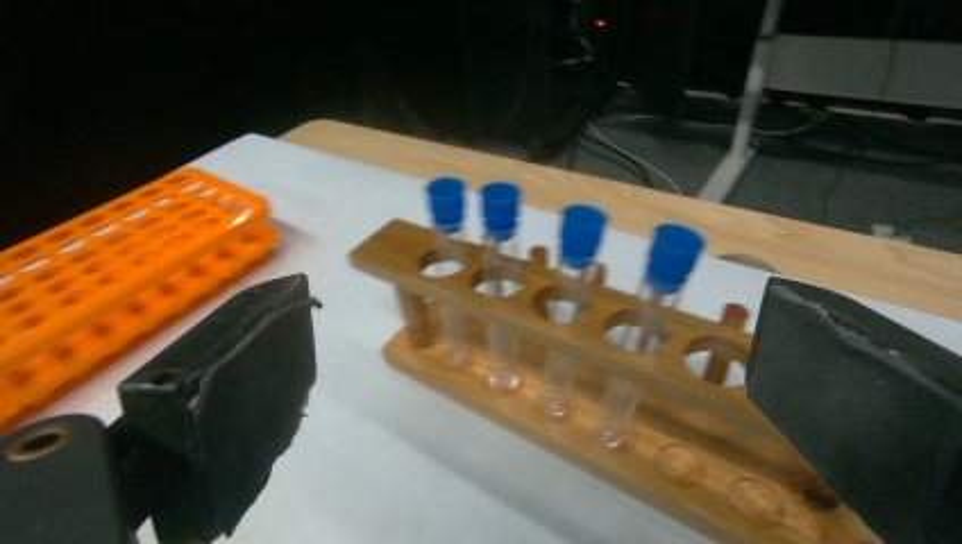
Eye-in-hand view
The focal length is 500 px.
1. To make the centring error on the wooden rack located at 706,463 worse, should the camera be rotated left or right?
left
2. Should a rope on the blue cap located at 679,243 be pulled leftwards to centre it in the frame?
yes
